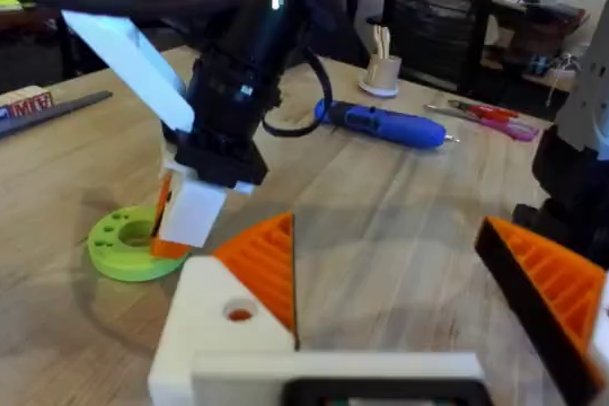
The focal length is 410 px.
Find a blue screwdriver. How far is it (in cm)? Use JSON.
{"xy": [408, 130], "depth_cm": 62.2}
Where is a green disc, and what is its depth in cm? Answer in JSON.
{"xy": [120, 236], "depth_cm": 38.1}
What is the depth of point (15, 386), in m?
0.275
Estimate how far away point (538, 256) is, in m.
0.136
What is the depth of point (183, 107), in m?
0.263
